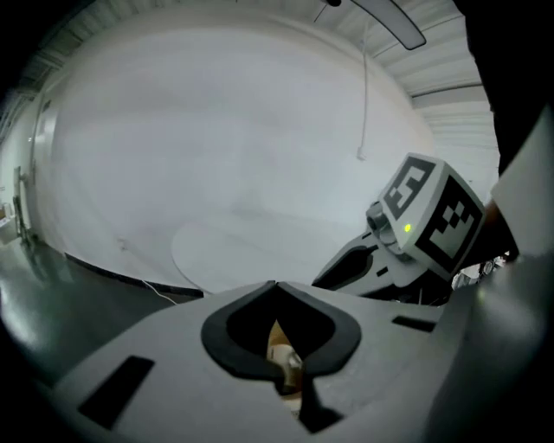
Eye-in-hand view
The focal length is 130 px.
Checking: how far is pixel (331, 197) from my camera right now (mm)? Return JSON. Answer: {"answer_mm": 1093}
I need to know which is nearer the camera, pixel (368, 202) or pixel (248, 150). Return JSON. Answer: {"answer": "pixel (248, 150)"}
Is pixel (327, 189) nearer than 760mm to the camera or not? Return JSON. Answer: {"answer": false}
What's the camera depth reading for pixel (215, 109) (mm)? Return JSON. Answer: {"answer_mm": 692}
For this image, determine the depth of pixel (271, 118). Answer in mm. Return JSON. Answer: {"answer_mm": 815}
